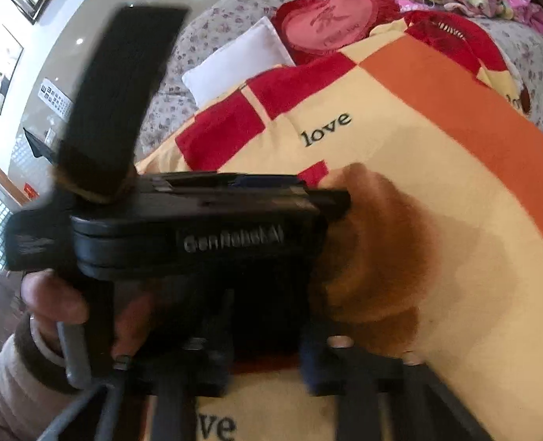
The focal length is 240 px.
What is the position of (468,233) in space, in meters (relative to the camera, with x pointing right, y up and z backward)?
(0.096, -0.004, -0.089)

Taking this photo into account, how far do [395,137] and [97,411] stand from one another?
8.77 inches

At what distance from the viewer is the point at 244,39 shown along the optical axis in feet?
2.263

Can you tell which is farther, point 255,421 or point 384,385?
point 255,421

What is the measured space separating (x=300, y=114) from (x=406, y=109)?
122 millimetres

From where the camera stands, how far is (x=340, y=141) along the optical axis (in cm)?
20.2

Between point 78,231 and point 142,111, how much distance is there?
42 mm

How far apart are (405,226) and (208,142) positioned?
28.0 cm

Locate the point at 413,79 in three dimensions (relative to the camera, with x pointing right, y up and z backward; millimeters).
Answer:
(133, 133, -169)

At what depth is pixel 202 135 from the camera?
0.321 meters

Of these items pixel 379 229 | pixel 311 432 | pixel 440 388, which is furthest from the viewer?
pixel 379 229

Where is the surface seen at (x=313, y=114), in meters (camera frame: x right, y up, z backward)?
(0.046, 0.116, -0.245)

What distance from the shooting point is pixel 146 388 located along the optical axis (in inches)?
2.23

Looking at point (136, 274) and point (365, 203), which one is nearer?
point (136, 274)

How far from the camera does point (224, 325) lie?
88 millimetres

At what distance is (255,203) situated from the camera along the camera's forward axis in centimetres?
7.9

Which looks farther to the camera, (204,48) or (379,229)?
(204,48)

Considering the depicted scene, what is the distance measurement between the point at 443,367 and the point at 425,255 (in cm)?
5.5

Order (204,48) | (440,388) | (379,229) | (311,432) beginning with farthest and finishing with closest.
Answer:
(204,48), (379,229), (311,432), (440,388)

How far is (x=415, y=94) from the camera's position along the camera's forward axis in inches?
6.37

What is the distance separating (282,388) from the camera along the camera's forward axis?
9.8 centimetres

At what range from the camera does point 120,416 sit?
0.133ft

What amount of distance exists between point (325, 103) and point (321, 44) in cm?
58.6
